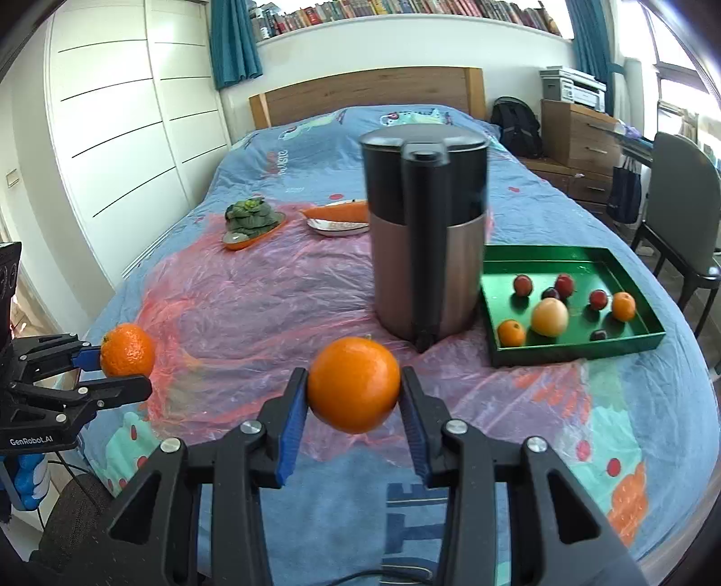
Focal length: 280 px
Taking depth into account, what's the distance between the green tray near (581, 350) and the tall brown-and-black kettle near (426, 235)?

9.5 inches.

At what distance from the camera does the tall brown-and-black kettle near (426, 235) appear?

7.1 inches.

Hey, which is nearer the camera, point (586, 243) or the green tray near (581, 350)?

The green tray near (581, 350).

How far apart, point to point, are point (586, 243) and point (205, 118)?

81.4 inches.

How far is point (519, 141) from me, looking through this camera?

48.8 inches.

